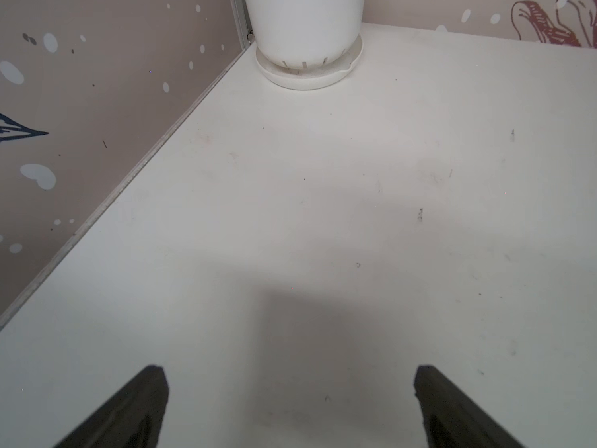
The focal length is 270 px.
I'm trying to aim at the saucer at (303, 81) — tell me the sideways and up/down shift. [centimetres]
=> 1.1 centimetres right, 8.9 centimetres up
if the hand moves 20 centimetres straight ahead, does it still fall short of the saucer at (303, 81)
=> yes
